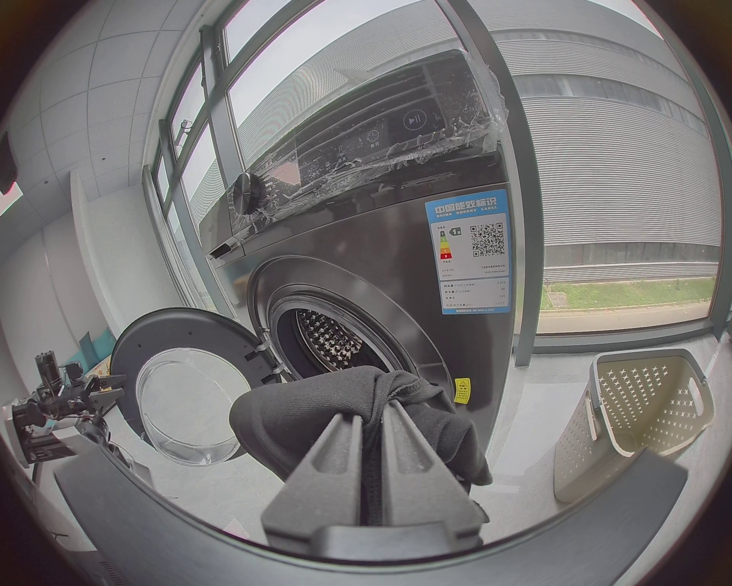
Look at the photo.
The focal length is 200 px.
What's the distance to the spot at pixel [422, 295] from the camera position? In inches, please. Answer in a sentence.

I'd estimate 8 in.

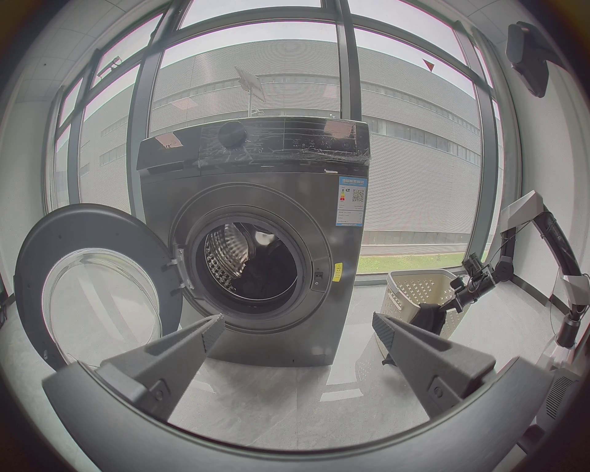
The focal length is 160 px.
What's the distance to the washing machine seen at [258, 185] from the camera position? In inches, please. Answer in a sentence.

I'd estimate 13 in.

